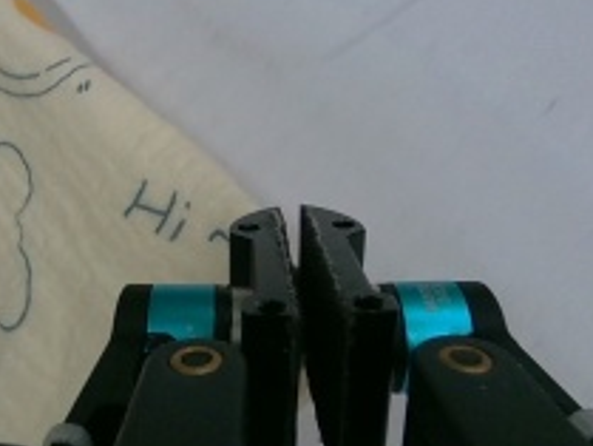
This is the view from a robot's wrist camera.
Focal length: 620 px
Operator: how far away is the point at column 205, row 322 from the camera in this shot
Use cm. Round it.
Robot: 8 cm or so.
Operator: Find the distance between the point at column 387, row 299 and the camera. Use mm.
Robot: Approximately 81 mm.
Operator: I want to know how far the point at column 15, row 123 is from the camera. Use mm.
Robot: It's roughly 185 mm from the lens.
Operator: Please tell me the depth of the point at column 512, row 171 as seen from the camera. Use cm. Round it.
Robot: It's 18 cm away.
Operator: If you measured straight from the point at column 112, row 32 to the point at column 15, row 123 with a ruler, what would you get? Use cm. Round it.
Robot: 5 cm
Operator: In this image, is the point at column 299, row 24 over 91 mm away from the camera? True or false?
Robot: True
